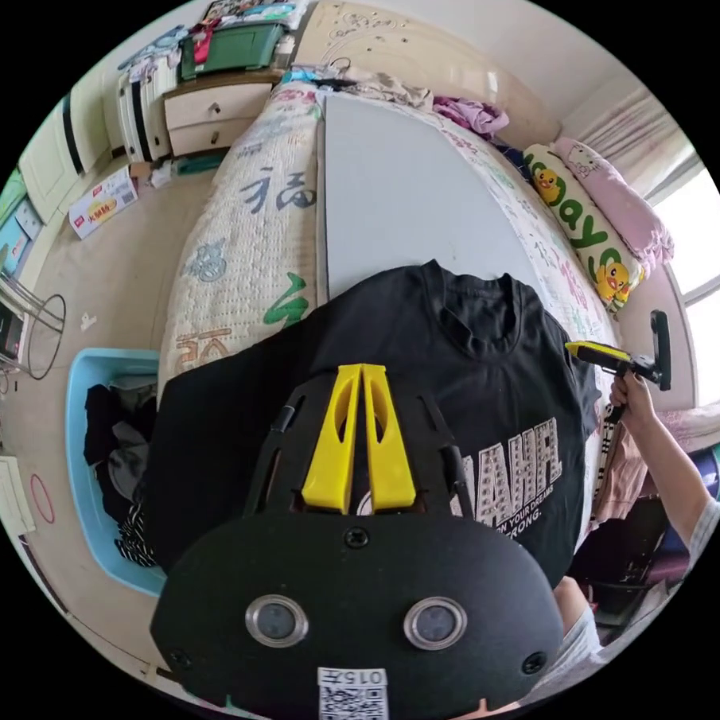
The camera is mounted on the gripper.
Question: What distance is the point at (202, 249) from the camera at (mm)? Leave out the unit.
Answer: 220

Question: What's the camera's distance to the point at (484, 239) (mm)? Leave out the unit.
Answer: 354

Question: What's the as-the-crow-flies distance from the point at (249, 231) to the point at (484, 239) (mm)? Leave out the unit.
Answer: 404

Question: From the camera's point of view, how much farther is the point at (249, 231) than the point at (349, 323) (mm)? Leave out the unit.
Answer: 57

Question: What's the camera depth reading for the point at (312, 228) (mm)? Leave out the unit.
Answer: 258

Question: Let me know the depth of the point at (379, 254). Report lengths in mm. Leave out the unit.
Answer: 251

